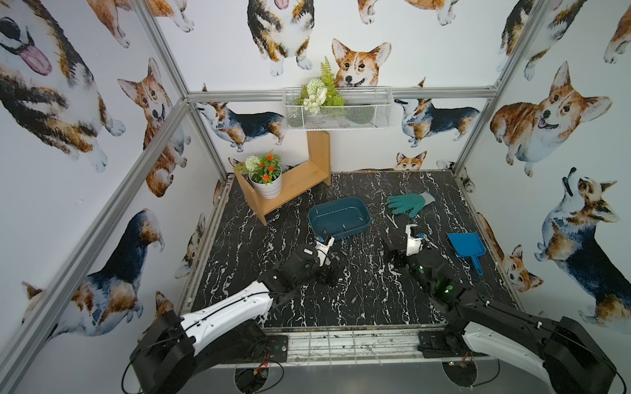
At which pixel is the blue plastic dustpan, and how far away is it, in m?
(469, 244), 0.974 m
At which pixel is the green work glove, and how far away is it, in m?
(415, 203), 1.104 m
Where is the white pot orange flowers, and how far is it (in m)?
(265, 175), 0.945 m
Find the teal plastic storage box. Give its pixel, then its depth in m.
(329, 220), 1.076 m
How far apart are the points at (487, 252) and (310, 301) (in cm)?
70.6
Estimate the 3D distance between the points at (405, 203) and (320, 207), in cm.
38.7
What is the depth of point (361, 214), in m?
1.07
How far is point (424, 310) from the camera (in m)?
0.83
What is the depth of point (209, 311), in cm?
47.7
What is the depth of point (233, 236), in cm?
101.6
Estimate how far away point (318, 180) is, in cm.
112.7
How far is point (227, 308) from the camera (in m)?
0.49
